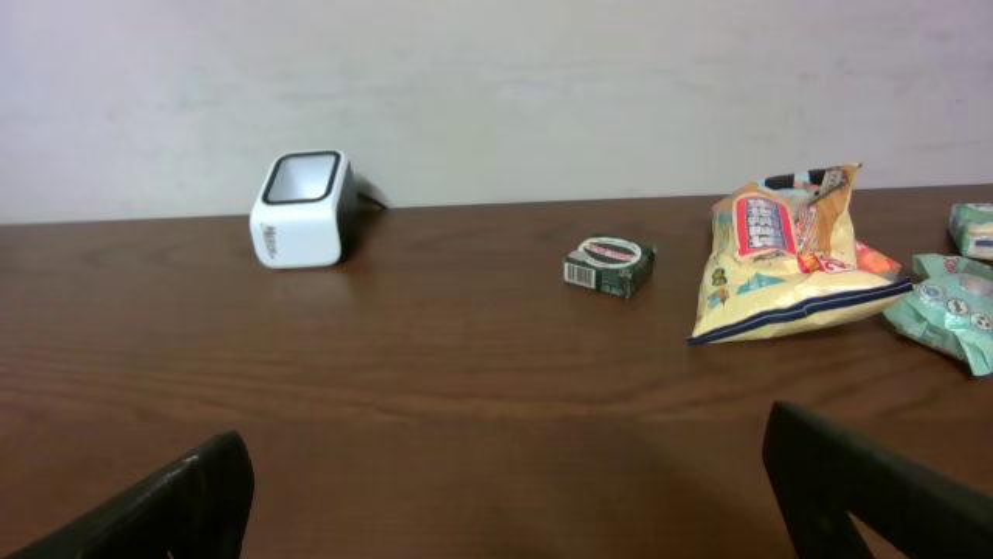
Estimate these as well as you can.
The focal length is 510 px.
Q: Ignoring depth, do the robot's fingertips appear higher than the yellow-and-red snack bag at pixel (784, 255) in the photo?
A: No.
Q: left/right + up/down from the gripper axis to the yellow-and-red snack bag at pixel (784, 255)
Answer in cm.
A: To line the gripper up with the yellow-and-red snack bag at pixel (784, 255) in its own frame, it should move 21.6 centimeters to the right and 6.9 centimeters down.
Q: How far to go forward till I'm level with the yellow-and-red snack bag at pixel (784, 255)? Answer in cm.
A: Still 27.6 centimeters.
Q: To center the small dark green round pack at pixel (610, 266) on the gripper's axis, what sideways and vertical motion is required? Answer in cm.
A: You'd move 9.9 centimeters to the right and 10.0 centimeters down.
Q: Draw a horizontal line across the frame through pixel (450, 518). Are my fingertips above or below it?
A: The fingertips appear above pixel (450, 518) in the frame.
